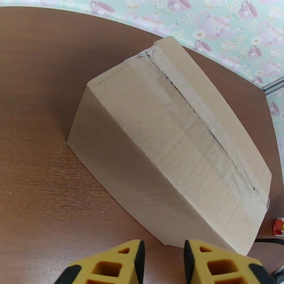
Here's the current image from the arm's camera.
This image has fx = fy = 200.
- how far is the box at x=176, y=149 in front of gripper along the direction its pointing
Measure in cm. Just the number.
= 9
